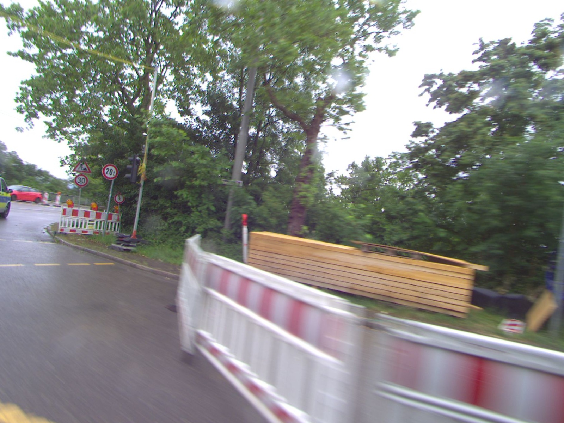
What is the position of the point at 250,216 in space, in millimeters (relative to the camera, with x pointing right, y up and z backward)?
(-969, -156, -10713)

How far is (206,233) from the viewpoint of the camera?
11.6m

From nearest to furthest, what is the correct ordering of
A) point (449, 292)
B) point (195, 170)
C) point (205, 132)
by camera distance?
1. point (449, 292)
2. point (195, 170)
3. point (205, 132)

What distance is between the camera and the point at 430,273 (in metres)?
7.19

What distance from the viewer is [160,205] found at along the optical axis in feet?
41.2

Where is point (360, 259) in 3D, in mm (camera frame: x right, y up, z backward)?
(1752, -1047, -7733)

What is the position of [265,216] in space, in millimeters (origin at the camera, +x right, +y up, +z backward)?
(-483, -135, -10227)

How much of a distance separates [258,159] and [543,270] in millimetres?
11967

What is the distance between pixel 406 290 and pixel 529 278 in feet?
12.6

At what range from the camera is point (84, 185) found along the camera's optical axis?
17092 mm

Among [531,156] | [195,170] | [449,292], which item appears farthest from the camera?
[195,170]

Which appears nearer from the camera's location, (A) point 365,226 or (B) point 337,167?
(A) point 365,226

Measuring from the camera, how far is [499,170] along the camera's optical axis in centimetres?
776

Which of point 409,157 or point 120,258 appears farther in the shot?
point 409,157

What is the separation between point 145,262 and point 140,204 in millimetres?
3223

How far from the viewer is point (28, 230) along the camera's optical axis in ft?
48.5

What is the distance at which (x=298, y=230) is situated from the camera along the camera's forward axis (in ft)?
33.5

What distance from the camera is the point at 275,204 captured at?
1064 centimetres

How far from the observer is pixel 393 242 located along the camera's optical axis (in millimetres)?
10775

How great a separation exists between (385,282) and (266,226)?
415 centimetres

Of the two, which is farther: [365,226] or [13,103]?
[13,103]

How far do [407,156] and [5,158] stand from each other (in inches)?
3595

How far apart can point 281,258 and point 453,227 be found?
18.8 feet
